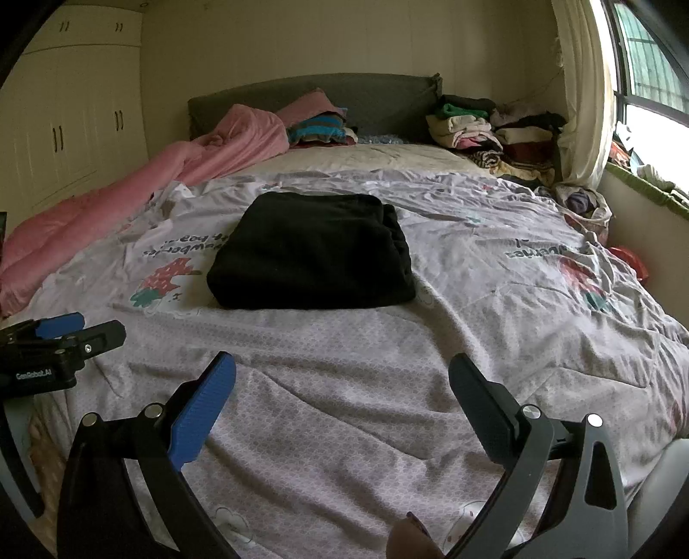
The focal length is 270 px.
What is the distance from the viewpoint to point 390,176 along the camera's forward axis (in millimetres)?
650

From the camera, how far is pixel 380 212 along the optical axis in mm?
330

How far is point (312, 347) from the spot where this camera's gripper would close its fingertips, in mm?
71

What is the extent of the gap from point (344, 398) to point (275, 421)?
1.87 inches

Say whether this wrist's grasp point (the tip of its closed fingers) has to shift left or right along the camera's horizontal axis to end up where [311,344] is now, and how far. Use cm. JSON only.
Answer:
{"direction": "left", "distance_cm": 2.5}

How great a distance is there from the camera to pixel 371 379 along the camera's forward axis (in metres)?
0.17

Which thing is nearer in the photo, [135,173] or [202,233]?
[202,233]

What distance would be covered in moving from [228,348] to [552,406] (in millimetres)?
256

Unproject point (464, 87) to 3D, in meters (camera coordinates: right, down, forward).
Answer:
(1.064, -1.697, 1.660)

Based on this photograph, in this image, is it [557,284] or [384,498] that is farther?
[557,284]

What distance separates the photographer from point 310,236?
0.25m

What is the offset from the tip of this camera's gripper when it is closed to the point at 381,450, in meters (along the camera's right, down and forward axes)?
(0.022, 0.065, 0.005)

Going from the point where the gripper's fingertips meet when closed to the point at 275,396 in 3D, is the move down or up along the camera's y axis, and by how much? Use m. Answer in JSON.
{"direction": "down", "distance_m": 0.041}

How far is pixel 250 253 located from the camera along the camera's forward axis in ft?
0.78

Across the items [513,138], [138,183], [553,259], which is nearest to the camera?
[553,259]

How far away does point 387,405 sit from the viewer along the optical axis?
6.11 inches

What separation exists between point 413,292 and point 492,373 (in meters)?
0.11

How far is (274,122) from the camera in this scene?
138.7cm

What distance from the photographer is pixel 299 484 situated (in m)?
0.12

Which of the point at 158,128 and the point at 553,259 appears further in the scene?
the point at 158,128

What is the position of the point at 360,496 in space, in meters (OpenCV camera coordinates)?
(0.010, 0.119, 0.111)

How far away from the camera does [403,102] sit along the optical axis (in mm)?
1668

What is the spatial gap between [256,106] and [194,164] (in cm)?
124.9

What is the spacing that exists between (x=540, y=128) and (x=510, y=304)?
6.294 feet

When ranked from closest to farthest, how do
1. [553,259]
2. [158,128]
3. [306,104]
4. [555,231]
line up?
[553,259] → [555,231] → [306,104] → [158,128]

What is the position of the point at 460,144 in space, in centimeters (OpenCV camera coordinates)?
(74.5, -86.6, 138.3)

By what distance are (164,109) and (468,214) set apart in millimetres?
2877
